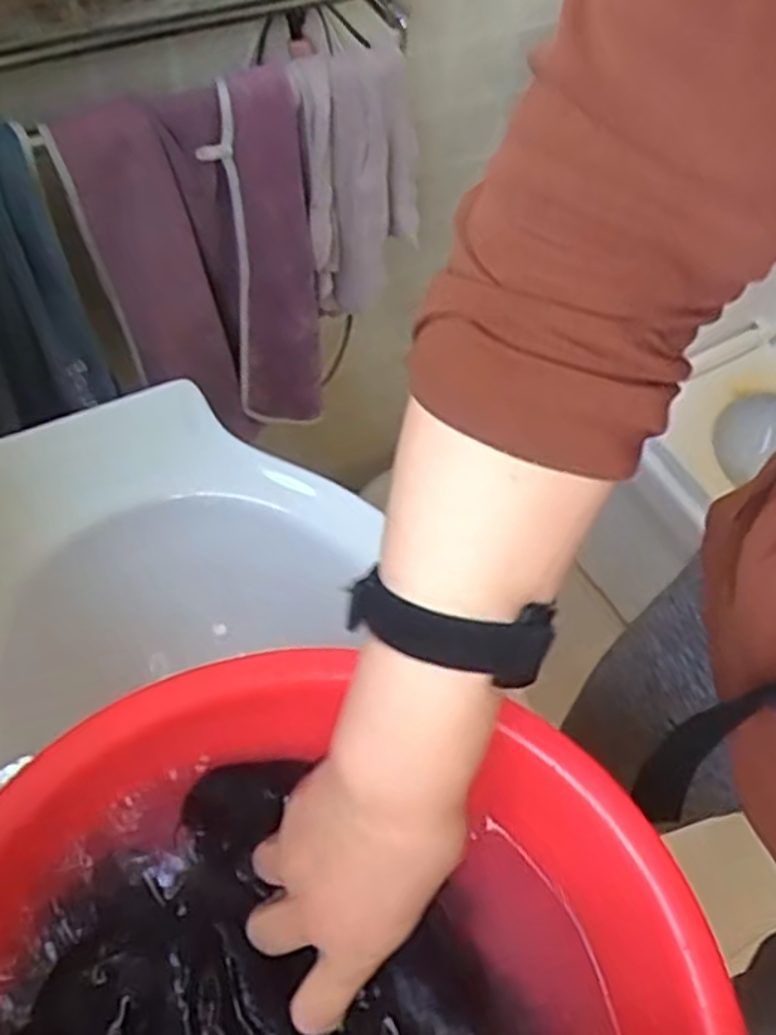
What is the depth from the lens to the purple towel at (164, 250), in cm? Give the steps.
Edge pixels: (169, 94), (248, 439)
Physical span parallel to the image plane ≈ 34.4 cm
Apparent span = √((248 − 169)² + (439 − 94)²) = 354 px
Focal length ≈ 860 px
Distance = focal length × physical span / apparent span = 860 × 34.4 / 354 = 83.6 cm
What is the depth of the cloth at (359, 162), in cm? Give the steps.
Edge pixels: (328, 52), (363, 310)
Physical span parallel to the image plane ≈ 25.4 cm
Apparent span = √((363 − 328)² + (310 − 52)²) = 260 px
Distance = focal length × physical span / apparent span = 860 × 25.4 / 260 = 84.0 cm
